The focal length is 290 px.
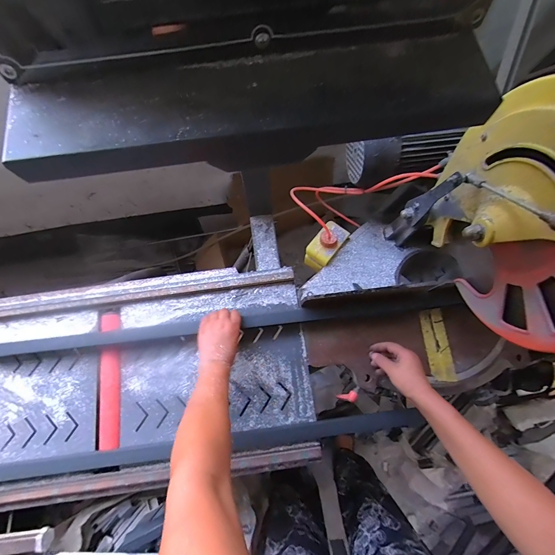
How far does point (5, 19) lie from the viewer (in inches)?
7.17

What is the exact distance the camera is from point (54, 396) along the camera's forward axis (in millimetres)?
620

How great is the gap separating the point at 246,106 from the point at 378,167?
42.3 cm

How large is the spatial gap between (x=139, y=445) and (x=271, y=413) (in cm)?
27.0

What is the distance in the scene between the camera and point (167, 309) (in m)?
0.664

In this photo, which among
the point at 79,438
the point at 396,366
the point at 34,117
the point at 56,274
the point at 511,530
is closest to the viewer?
the point at 34,117

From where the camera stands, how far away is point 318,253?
2.216ft

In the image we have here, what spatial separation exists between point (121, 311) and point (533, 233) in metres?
0.737

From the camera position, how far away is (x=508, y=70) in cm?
55.6

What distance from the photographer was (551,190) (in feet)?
1.004

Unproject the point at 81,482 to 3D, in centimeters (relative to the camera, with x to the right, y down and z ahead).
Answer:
(-38.2, 39.9, 56.8)

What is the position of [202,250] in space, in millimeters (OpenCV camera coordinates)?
(-337, -120, 1316)

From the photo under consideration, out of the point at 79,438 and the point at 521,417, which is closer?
the point at 79,438

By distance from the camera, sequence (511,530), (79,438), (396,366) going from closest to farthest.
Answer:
(511,530) < (396,366) < (79,438)

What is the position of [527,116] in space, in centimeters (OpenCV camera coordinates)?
(27.3, -17.6, 31.9)

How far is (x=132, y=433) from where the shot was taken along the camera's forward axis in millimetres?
597

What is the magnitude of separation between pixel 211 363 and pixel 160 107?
0.403m

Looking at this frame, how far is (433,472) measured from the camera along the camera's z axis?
1.157 m

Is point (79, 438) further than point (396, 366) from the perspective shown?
Yes

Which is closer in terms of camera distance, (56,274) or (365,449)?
(365,449)

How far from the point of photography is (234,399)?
0.613 m

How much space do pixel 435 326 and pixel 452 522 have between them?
101.6 cm

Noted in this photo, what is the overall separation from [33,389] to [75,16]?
71.3cm
